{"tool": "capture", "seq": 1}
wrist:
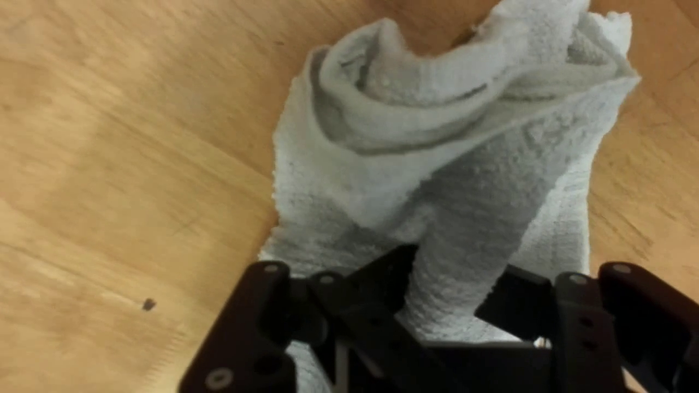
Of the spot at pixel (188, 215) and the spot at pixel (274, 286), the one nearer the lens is the spot at pixel (274, 286).
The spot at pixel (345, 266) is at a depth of 132 millimetres.
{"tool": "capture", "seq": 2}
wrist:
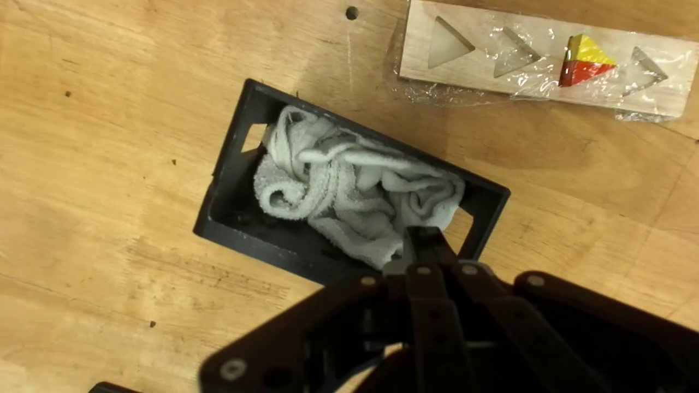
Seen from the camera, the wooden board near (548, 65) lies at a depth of 288 millimetres.
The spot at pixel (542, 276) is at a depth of 120 millimetres.
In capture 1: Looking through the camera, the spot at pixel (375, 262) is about 140 millimetres away.
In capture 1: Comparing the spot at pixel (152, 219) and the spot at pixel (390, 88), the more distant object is the spot at pixel (152, 219).
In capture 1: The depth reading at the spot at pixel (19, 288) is 160 millimetres.
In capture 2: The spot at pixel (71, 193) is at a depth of 322 millimetres.
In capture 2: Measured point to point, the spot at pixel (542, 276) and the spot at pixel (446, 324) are 45 millimetres apart.
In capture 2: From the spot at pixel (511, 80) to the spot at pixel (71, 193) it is 352 millimetres.
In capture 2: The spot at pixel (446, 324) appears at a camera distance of 93 millimetres.
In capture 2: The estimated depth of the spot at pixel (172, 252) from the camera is 333 millimetres.
